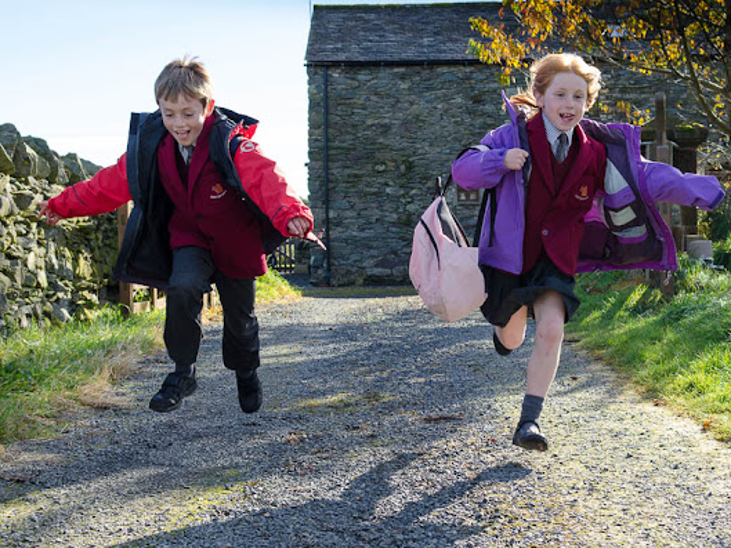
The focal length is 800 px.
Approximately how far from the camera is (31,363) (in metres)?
5.66

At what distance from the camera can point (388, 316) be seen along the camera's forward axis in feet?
33.3

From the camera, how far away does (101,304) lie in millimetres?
8852

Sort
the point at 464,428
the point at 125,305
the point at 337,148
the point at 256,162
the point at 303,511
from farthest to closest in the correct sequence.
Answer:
the point at 337,148 > the point at 125,305 > the point at 464,428 > the point at 256,162 > the point at 303,511

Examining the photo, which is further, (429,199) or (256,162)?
(429,199)

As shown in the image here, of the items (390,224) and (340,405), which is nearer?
(340,405)

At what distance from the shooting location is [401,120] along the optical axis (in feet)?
56.2

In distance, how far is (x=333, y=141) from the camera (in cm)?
1717

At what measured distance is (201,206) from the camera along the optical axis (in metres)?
3.83

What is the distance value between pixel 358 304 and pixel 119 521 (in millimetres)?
9267

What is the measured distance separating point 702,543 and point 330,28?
17.8 metres

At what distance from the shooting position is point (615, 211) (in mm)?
3890

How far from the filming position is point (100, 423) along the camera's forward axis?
4792 mm

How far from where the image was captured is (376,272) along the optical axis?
1719cm

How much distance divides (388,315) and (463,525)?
24.3 feet

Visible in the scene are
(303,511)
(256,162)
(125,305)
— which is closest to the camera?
(303,511)

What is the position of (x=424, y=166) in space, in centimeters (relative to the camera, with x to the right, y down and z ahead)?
(128, -232, 1707)

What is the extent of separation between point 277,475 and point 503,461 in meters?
1.05

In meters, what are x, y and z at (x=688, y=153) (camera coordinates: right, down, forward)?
(4.28, -1.59, 10.45)

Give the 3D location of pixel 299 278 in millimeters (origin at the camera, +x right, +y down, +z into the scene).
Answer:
(-1671, 104, 20096)

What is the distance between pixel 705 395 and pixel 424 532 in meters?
2.69

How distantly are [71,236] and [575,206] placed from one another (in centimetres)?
624

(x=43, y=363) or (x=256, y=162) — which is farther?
(x=43, y=363)
